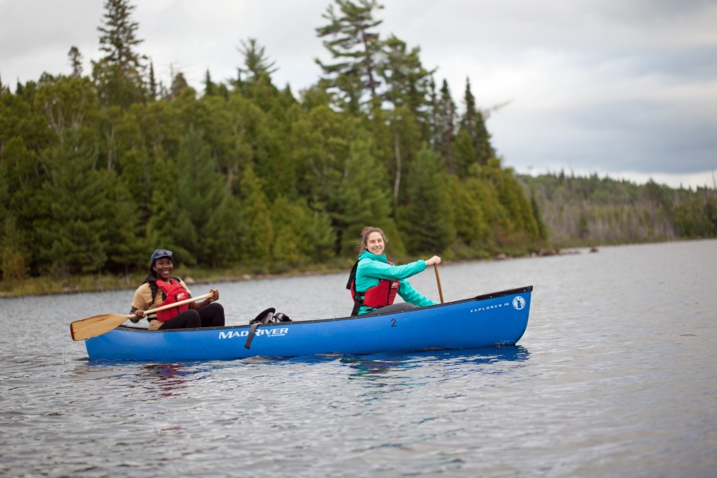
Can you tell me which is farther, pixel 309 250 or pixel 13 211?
pixel 309 250

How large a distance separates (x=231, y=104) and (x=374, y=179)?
14.6 metres

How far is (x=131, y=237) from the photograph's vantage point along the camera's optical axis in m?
49.4

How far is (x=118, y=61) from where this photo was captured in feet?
224

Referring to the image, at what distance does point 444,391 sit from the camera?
8.96 m

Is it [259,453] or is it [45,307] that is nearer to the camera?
[259,453]

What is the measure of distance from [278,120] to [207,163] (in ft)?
68.2

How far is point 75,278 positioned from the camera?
46.3 m

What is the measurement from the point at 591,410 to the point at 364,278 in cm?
516

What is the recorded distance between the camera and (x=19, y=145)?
4875 centimetres

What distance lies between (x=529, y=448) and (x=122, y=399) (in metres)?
5.57

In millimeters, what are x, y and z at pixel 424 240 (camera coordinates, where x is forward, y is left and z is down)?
(72812, -6431, 117)

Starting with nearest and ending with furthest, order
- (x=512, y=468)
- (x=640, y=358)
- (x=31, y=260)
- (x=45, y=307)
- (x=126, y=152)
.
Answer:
(x=512, y=468), (x=640, y=358), (x=45, y=307), (x=31, y=260), (x=126, y=152)

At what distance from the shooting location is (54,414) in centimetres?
883

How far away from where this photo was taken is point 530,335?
1431 centimetres

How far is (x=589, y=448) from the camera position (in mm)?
6348

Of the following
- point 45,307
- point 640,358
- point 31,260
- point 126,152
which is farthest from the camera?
point 126,152

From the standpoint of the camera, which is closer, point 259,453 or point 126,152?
point 259,453

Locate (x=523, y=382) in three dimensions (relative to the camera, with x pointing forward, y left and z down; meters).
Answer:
(9.24, -2.05, 1.79)

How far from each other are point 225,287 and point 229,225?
11340 mm

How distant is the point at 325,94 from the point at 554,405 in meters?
74.1

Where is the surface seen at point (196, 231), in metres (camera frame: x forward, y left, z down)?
(53.59, 11.68, -0.55)

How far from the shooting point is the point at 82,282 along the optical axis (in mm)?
45625
